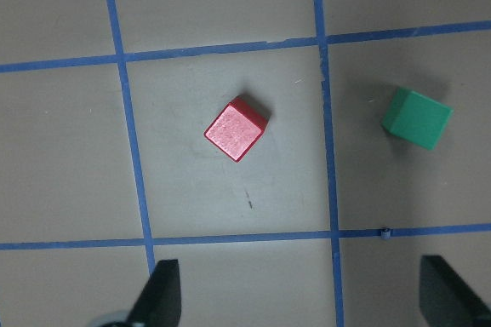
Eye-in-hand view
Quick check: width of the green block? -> 5.9 centimetres
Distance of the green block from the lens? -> 40.9 centimetres
